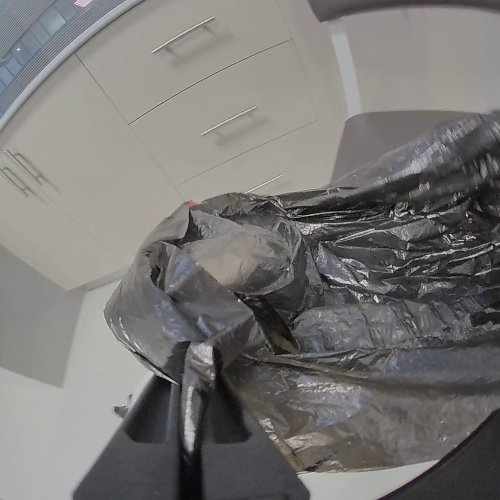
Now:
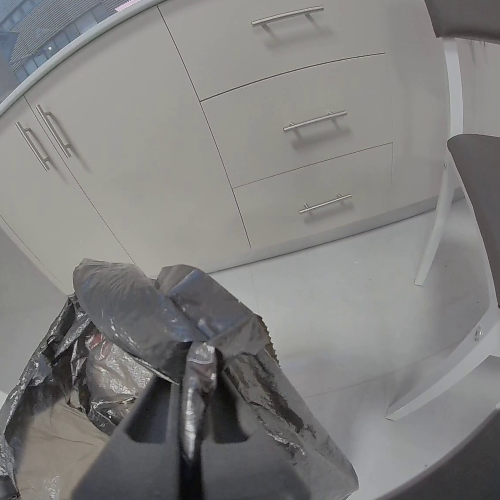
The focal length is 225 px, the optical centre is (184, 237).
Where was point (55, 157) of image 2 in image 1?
[32, 185]
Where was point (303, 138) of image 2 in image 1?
[224, 136]
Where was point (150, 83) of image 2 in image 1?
[87, 118]
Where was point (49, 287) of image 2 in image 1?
[52, 287]
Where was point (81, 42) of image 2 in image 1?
[26, 96]
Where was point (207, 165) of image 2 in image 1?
[149, 172]
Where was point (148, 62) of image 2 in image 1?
[81, 101]
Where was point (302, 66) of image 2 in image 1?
[209, 74]
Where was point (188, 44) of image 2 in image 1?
[108, 80]
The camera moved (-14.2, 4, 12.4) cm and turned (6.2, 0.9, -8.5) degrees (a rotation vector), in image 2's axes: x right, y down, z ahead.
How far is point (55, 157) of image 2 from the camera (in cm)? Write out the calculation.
Same point in image 1: (32, 185)
Lens distortion: too large to triangulate
Depth ~ 52.7 cm
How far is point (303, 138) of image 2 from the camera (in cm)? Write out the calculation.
Same point in image 1: (224, 136)
Lens distortion: too large to triangulate
Depth ~ 45.6 cm
